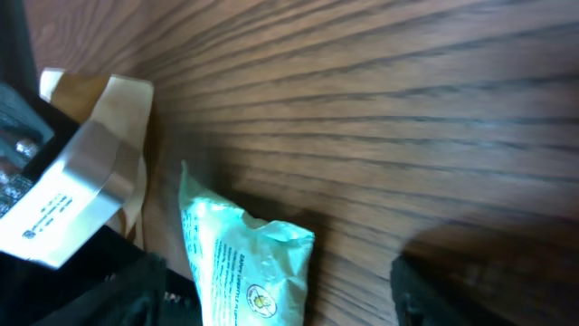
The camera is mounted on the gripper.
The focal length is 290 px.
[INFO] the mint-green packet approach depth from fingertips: 11 mm
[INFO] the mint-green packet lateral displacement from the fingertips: 14 mm to the left
